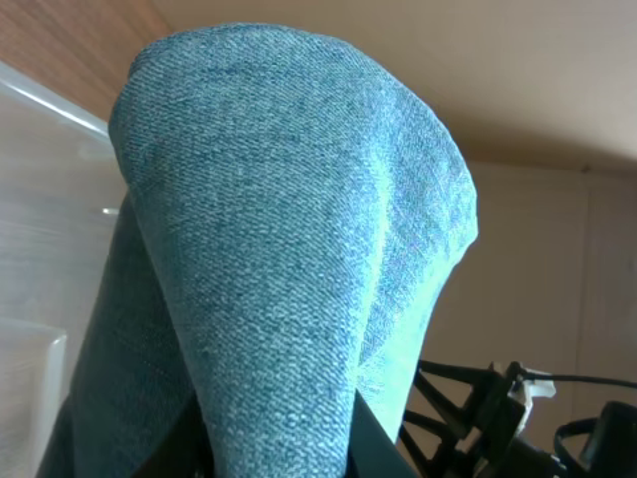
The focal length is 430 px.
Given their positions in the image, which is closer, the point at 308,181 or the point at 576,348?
the point at 308,181

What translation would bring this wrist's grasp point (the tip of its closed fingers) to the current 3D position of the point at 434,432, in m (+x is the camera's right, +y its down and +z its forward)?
(0.121, 0.154, 0.333)

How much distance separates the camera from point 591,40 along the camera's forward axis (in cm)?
44.6

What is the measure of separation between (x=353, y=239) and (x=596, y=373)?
859 millimetres

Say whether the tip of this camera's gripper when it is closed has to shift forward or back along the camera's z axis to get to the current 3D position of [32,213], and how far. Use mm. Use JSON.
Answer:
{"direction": "forward", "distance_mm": 200}

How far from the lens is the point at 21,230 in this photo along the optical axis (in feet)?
0.938

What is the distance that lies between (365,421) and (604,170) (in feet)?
2.855

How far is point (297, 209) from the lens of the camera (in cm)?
7.1

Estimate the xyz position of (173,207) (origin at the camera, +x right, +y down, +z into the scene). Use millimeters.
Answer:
(-24, -5, 69)

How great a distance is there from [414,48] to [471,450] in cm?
41.1

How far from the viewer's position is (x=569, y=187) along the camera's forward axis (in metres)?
0.784

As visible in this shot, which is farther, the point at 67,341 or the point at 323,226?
the point at 67,341

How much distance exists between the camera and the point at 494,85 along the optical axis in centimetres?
54.7

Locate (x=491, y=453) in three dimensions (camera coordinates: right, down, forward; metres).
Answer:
(0.145, 0.180, 0.373)

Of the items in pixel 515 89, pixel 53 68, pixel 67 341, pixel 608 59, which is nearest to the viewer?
pixel 53 68

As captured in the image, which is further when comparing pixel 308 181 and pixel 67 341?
pixel 67 341

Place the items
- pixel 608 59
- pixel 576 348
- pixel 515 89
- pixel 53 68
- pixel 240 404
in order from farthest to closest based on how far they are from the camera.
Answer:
pixel 576 348 > pixel 515 89 > pixel 608 59 > pixel 53 68 > pixel 240 404

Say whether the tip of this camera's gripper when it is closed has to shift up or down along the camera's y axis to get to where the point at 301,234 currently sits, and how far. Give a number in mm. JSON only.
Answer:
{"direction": "up", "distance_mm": 35}

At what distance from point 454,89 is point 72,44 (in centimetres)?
44.2

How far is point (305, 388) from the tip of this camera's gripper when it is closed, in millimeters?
34

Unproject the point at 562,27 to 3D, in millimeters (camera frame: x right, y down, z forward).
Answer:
(230, -201, 428)

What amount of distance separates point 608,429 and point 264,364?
0.425 metres

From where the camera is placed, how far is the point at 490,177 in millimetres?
796

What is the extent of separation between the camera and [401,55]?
0.502 m

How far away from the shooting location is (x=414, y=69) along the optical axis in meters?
0.531

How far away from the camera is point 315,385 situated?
6.4 cm

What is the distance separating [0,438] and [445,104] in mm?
606
